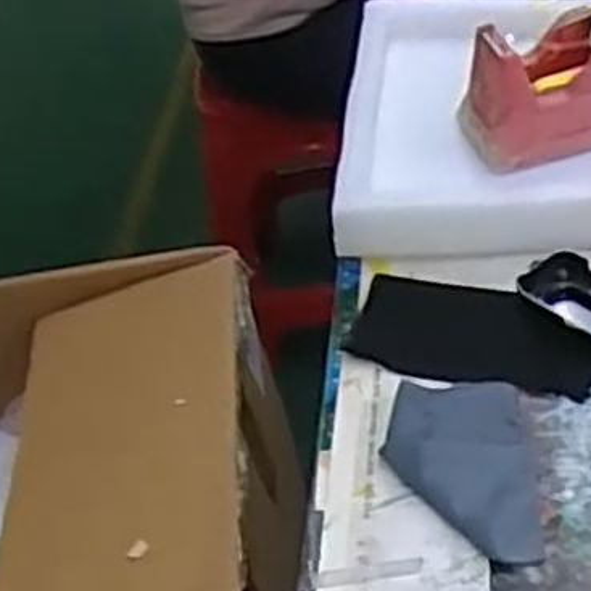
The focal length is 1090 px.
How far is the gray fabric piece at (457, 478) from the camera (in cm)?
63.9
